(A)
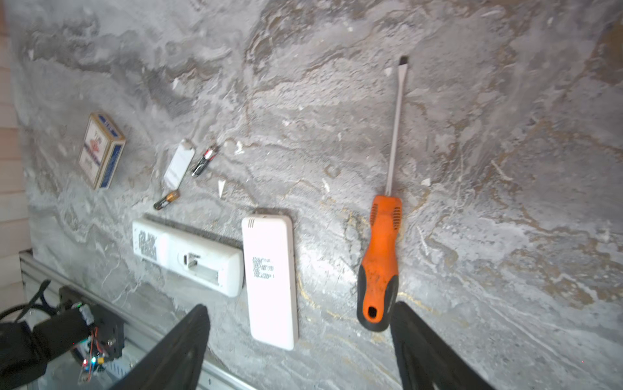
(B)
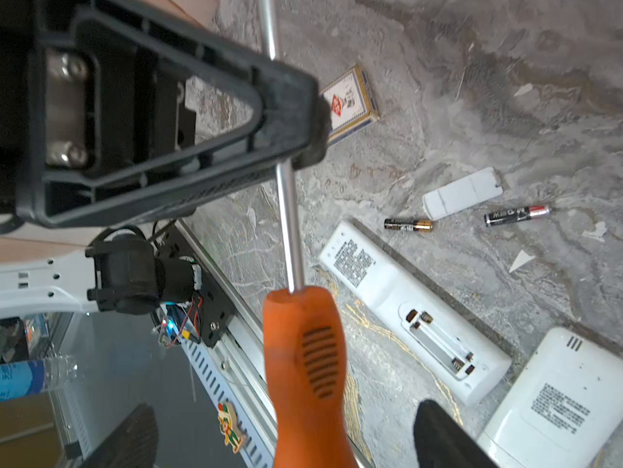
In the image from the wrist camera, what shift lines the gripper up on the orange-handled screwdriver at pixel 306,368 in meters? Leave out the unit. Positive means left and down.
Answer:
-0.007, -0.027
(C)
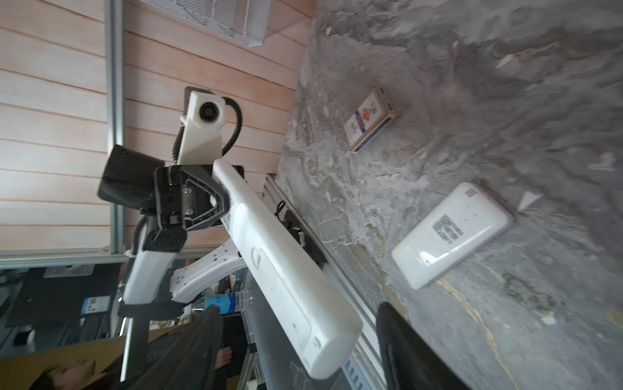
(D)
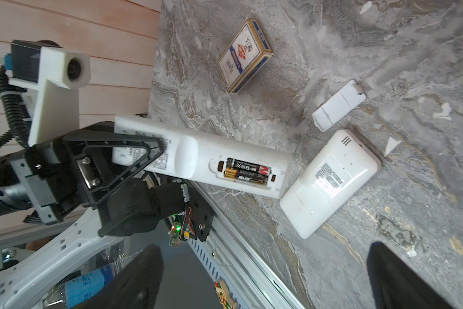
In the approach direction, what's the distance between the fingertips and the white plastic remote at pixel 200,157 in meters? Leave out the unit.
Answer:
0.126
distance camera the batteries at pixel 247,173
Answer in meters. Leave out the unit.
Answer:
0.229
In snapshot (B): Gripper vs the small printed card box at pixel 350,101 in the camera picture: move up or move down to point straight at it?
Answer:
up
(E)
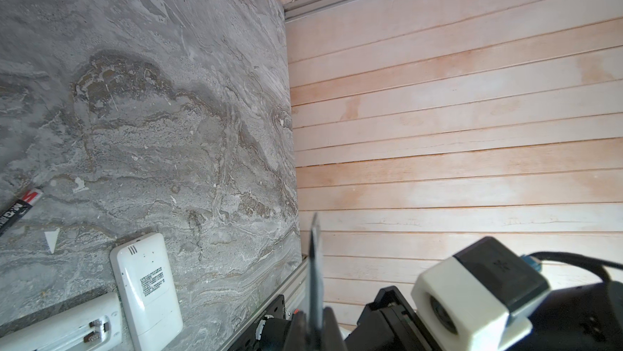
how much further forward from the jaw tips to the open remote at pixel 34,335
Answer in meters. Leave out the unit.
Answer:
0.060
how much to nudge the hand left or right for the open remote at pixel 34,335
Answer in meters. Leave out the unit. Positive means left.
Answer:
0.218
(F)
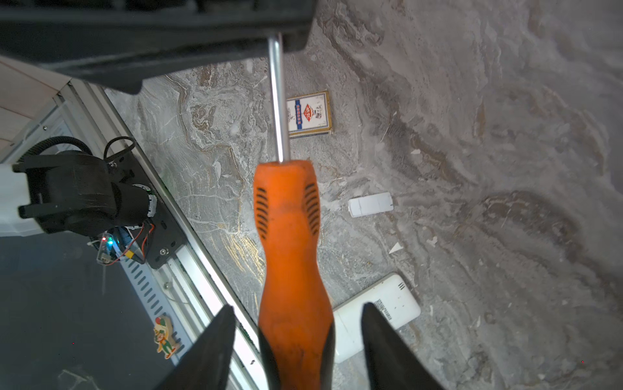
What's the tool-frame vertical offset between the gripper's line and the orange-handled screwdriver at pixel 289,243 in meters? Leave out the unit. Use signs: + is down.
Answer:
-0.043
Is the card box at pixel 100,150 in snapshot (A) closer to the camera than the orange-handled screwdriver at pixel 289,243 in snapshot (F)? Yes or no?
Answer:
No.
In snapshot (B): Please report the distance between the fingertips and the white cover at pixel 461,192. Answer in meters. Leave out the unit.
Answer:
0.265
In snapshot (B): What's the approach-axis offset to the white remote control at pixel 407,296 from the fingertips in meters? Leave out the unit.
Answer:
0.173
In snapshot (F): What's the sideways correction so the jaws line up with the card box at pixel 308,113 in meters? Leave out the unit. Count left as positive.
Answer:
-0.021
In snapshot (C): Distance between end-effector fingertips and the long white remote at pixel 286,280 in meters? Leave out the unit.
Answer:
0.034
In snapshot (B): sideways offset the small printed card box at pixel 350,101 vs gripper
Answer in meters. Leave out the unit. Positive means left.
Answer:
-0.077
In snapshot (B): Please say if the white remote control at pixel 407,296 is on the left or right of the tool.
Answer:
right
